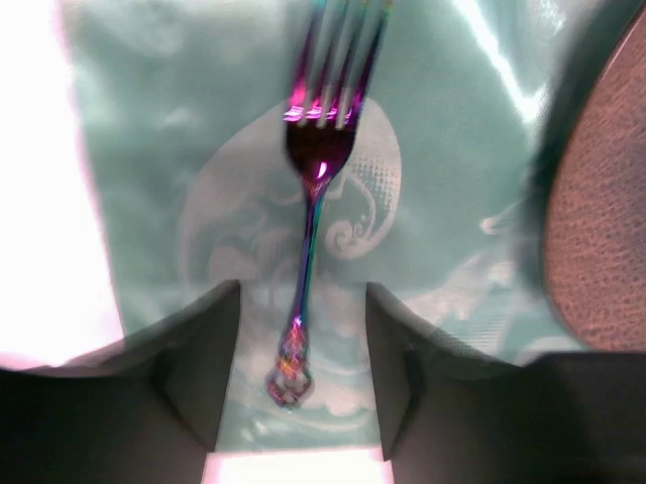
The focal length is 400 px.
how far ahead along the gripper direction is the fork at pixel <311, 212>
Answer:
1.2 in
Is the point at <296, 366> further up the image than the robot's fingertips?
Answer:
no
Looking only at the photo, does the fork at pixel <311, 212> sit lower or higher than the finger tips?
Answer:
higher
